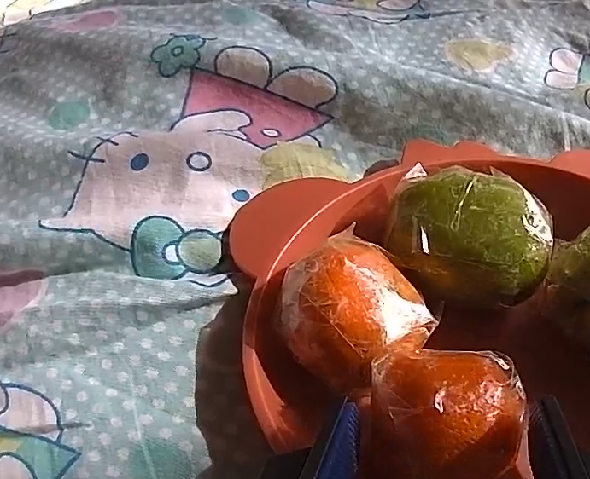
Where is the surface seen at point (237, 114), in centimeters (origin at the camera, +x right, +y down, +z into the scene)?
(-2.4, -4.8, 20.1)

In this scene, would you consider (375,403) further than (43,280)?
No

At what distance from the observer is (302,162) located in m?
0.190

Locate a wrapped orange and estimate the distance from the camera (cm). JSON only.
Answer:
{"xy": [444, 435], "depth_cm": 10.4}

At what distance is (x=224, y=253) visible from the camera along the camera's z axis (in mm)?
170

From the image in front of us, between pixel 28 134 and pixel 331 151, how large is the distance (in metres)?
0.121

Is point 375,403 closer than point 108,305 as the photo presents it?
Yes

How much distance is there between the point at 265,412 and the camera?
0.128 meters

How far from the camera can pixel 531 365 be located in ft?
0.492

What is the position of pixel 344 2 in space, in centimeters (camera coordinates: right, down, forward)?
(2.0, -12.8, 26.3)

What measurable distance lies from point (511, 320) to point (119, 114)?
6.49 inches

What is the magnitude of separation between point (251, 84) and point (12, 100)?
4.36 inches

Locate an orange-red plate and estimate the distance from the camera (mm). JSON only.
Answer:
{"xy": [290, 222], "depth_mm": 172}

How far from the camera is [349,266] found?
13.9cm

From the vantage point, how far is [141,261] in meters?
0.164

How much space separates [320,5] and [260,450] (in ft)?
0.713

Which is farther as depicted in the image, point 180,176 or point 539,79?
point 539,79

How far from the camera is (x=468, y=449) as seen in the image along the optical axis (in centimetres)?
10.2

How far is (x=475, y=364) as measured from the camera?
0.370 ft
